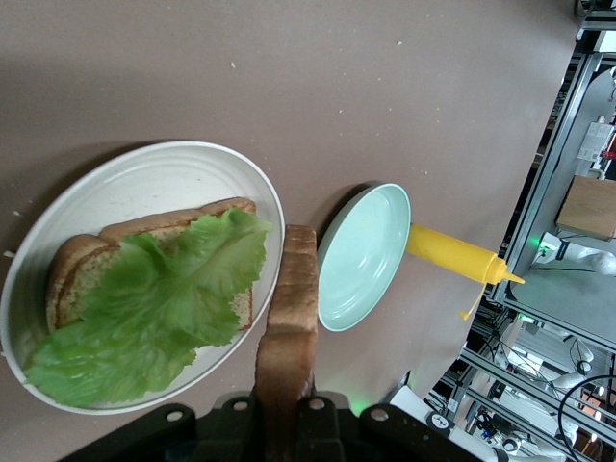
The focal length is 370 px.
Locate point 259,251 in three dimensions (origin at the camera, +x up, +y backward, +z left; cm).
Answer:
(-1.2, -28.3, 3.9)

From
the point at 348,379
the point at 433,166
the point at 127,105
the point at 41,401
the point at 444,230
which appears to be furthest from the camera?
the point at 444,230

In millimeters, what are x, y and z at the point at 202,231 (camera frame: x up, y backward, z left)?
(3, -257, 75)

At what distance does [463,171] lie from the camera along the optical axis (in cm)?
73.8

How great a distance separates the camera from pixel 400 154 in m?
0.507

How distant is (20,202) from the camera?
0.638 ft

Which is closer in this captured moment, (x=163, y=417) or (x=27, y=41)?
(x=163, y=417)

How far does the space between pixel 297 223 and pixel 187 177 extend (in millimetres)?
147

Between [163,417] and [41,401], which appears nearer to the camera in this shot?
[163,417]

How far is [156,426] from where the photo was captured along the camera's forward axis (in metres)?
0.105

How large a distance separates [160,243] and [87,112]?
3.46 inches

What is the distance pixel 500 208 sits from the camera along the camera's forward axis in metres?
1.144

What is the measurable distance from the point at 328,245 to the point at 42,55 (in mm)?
288

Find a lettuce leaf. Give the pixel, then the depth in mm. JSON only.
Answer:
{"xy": [155, 308], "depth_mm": 244}

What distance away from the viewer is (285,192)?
354 millimetres

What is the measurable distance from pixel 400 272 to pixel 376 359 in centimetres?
19.5

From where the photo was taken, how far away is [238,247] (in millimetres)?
272

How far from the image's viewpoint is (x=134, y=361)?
24.8cm
